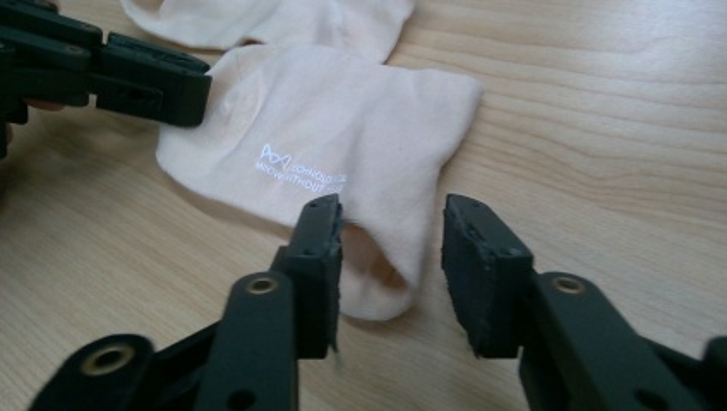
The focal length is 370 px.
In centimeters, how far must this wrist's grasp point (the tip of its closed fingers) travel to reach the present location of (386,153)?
2.4

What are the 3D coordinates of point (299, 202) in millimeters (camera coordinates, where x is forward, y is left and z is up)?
(126, 21, 1)

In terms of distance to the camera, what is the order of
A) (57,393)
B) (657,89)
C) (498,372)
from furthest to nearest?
(657,89), (498,372), (57,393)

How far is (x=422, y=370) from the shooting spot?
0.346 ft

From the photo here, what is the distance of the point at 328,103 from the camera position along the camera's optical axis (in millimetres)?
154

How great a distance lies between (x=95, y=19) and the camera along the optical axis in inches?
9.59

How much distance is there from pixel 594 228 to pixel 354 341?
0.082 metres

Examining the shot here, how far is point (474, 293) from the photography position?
7.8 cm

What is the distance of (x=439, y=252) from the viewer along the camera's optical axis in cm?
10.3

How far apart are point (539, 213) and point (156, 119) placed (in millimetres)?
153

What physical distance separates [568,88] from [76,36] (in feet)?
0.636

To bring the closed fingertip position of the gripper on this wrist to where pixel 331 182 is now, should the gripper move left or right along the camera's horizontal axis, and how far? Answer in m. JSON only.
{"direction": "left", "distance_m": 0.019}

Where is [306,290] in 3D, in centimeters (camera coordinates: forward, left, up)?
(7.1, 1.1, -1.6)

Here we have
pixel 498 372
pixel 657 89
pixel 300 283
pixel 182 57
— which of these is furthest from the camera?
pixel 182 57

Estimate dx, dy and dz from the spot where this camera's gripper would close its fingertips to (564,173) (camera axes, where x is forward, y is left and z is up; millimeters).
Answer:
(14, -60, 17)

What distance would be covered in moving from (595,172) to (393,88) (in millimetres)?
78

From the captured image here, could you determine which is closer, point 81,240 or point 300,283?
point 300,283

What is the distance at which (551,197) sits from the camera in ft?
0.404

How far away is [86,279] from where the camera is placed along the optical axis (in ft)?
0.470

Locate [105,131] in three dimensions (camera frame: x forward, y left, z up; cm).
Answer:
(18.6, 12.9, 3.7)

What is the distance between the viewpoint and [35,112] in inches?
8.07

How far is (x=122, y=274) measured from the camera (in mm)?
141

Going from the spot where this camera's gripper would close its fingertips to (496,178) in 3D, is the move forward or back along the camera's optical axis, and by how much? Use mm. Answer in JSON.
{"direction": "forward", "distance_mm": 18}

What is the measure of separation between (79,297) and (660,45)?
0.801ft

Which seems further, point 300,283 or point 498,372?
point 498,372

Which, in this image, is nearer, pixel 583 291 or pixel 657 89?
pixel 583 291

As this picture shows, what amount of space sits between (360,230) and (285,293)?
0.043 metres
